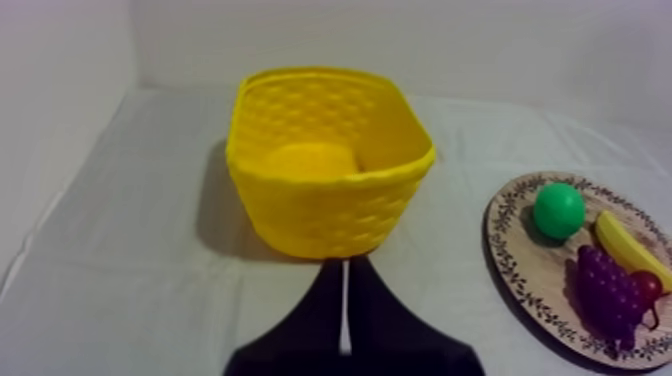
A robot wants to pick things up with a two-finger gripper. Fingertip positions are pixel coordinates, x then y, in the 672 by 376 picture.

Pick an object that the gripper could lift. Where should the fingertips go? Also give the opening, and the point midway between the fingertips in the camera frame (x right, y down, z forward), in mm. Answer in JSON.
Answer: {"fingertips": [[528, 197], [586, 232]], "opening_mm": 85, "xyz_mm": [264, 28, 407]}

